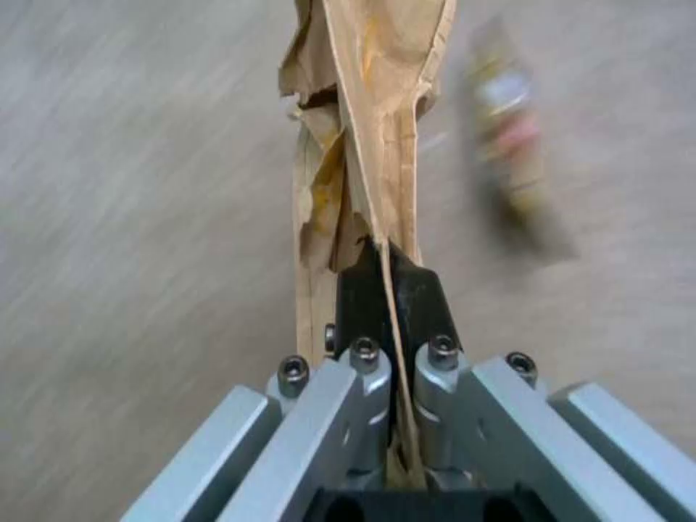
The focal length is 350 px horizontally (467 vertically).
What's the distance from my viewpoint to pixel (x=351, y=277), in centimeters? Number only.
12.5
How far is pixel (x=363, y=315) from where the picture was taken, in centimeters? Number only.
11.1
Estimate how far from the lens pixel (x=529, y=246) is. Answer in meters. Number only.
0.335
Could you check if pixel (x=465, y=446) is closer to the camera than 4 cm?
no
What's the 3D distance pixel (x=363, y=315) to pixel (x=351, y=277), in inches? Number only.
0.7
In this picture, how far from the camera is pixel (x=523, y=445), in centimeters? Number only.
6.8
